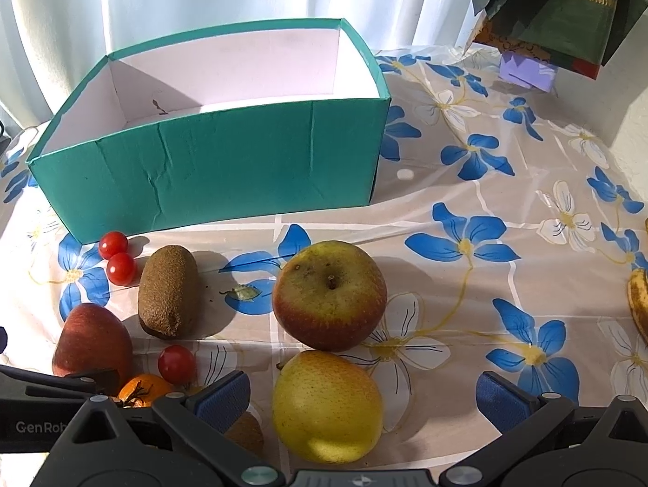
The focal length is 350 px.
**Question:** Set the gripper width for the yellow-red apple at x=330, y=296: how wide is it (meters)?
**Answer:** roughly 0.066 m

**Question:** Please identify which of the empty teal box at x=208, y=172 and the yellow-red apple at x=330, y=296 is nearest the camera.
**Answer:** the yellow-red apple

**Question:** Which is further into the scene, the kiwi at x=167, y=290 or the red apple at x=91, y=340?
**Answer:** the kiwi

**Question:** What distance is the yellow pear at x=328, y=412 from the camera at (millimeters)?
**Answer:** roughly 165 mm

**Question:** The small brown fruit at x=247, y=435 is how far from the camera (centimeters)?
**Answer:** roughly 17.7 cm

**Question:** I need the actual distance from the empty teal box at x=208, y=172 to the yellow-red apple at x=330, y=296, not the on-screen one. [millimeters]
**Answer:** roughly 133 mm

